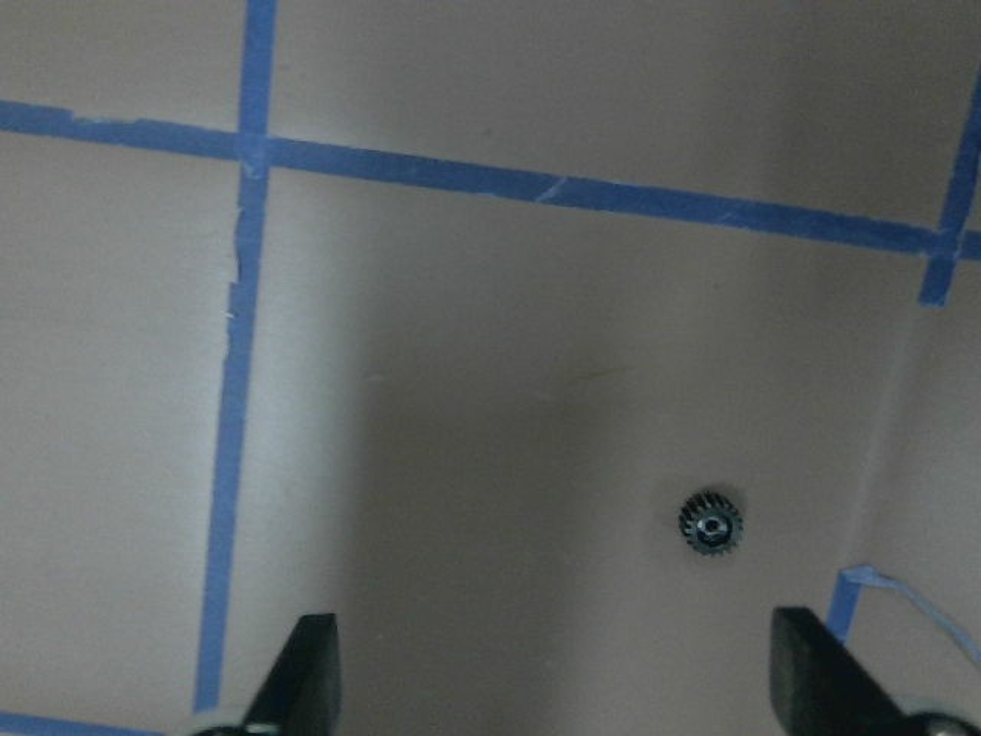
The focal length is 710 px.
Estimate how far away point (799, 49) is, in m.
0.235
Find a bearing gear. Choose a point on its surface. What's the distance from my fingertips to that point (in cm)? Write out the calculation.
Where the fingertips would meet: pixel (549, 625), depth ≈ 16.0 cm
Bearing gear: pixel (710, 522), depth ≈ 26.5 cm
Forward = object depth − fingertip depth = 26.5 − 16.0 = 10.5 cm
Right of the fingertips ≈ 6.8 cm
Down from the fingertips ≈ -0.1 cm
Total distance = √(forward² + right² + down²) = √(10.5² + 6.8² + (-0.1)²) = 12.5 cm
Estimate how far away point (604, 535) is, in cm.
27.1
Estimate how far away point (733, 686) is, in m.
0.283
